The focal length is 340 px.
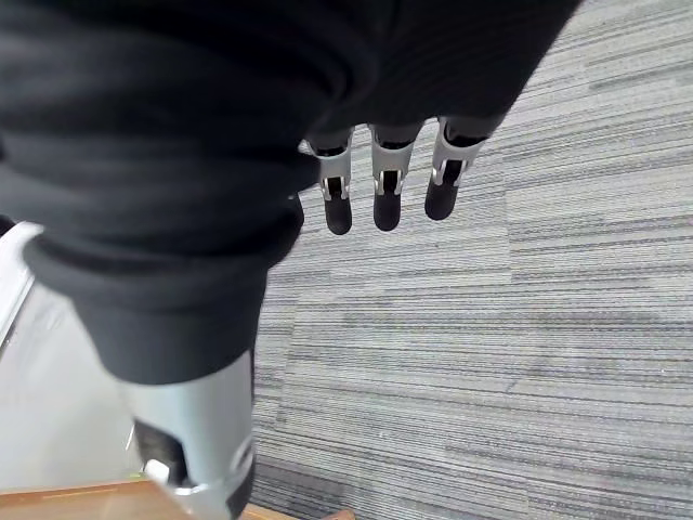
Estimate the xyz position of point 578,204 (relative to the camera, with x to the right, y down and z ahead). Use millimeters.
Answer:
(424, -124, 586)

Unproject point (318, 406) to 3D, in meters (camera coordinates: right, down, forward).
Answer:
(-0.023, 0.266, 0.698)

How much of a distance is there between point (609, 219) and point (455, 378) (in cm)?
36.2

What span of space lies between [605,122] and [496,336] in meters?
0.42

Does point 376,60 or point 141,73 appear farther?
point 376,60

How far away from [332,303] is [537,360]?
0.39 meters

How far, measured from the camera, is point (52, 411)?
2.391ft

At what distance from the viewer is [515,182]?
0.65 meters

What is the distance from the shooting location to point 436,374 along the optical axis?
0.61 m

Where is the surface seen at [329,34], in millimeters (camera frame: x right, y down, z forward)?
(0, -34, 49)

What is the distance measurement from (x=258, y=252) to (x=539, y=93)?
0.83m

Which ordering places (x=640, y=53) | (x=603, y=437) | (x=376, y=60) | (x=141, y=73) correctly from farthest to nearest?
1. (x=640, y=53)
2. (x=603, y=437)
3. (x=376, y=60)
4. (x=141, y=73)

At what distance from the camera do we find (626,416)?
48.9cm

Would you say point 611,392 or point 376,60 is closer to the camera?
point 376,60

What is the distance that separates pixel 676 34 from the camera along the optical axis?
584 millimetres

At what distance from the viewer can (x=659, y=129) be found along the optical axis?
0.56 meters

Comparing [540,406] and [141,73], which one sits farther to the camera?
[540,406]

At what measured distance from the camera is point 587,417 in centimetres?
50.7

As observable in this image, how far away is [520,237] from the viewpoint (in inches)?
24.21

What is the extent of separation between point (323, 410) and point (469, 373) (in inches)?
11.51

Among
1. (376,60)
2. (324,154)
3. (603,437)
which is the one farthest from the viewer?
(603,437)

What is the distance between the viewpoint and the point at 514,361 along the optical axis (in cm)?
56.8
